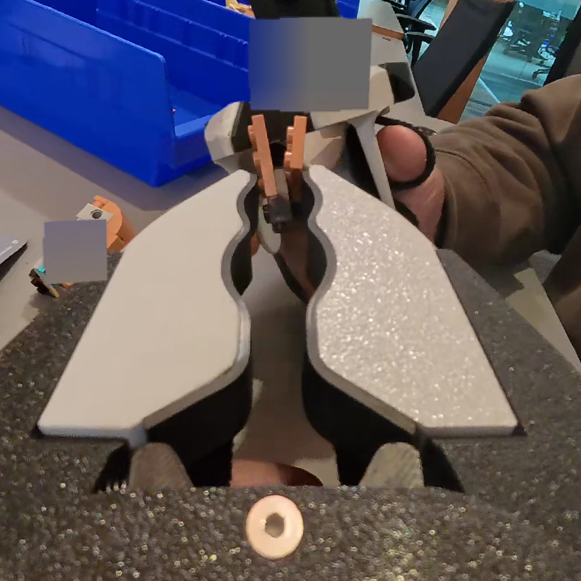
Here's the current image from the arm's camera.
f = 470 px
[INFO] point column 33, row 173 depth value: 32 centimeters
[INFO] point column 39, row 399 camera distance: 7 centimeters
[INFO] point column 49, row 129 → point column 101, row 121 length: 7 centimeters
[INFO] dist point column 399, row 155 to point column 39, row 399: 19 centimeters
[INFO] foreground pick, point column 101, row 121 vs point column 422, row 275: point column 422, row 275
